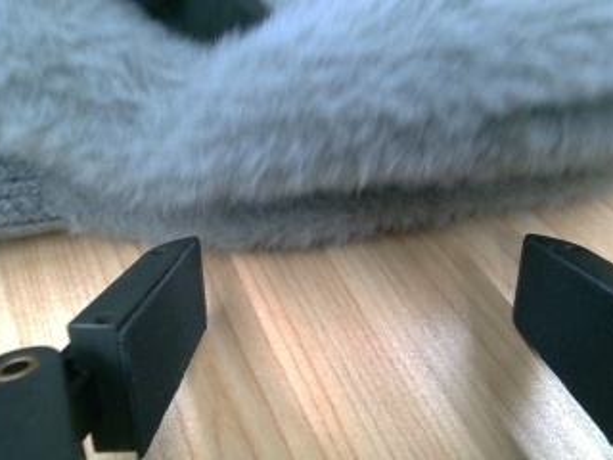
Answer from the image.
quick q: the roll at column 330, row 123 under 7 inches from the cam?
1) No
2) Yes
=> 2)
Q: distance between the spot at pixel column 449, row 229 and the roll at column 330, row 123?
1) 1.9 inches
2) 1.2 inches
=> 1)
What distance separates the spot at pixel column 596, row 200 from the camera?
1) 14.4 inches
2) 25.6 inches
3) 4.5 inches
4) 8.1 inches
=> 3)
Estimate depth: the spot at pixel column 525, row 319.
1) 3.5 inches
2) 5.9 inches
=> 1)
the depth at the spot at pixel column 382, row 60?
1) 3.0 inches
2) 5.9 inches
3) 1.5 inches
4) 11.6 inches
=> 1)
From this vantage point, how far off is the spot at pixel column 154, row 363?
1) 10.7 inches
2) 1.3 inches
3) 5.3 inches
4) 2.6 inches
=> 4)
